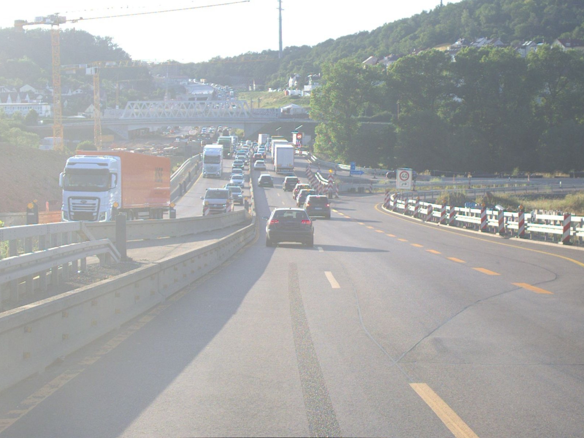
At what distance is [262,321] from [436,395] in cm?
656

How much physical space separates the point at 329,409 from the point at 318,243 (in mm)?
34483

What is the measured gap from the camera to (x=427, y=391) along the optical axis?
1098 centimetres

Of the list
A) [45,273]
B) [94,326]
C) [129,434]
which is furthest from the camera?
[45,273]

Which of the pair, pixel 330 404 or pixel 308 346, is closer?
pixel 330 404

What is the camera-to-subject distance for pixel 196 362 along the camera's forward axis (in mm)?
12603

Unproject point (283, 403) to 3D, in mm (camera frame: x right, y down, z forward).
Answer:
(-65, 1474, 10067)

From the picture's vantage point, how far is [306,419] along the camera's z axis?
364 inches

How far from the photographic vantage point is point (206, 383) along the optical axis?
36.2ft

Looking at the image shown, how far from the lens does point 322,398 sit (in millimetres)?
10454

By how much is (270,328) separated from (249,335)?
0.71 m

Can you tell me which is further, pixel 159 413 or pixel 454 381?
pixel 454 381

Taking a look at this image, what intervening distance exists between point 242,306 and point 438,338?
15.7 feet

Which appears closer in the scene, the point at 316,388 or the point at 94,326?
the point at 316,388

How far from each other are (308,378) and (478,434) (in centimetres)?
307

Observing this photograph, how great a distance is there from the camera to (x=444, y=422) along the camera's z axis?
30.3 ft

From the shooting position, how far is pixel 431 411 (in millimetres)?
9739

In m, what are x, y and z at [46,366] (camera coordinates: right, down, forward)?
(-2.18, 1.30, 11.09)

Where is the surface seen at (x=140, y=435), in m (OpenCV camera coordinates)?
(-1.04, 1.48, 8.63)

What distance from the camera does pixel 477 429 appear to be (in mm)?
8947

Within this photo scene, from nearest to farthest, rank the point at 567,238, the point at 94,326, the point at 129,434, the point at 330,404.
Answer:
the point at 129,434 → the point at 330,404 → the point at 94,326 → the point at 567,238

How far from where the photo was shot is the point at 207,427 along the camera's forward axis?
882 cm

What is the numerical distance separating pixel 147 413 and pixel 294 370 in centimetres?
285
